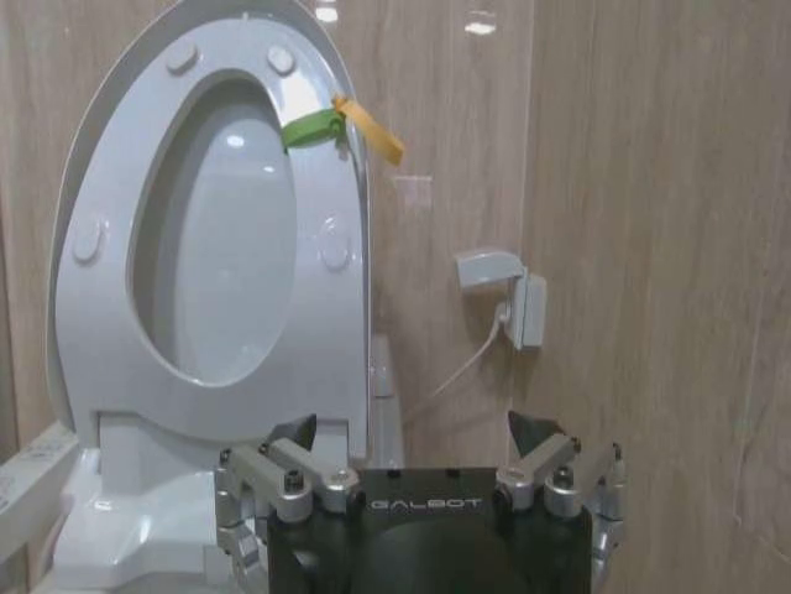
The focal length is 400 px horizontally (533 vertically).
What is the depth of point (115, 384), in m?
0.48
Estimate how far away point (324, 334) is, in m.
0.47
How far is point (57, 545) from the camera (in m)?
0.48
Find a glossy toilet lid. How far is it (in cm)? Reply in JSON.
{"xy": [207, 312], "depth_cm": 54.1}
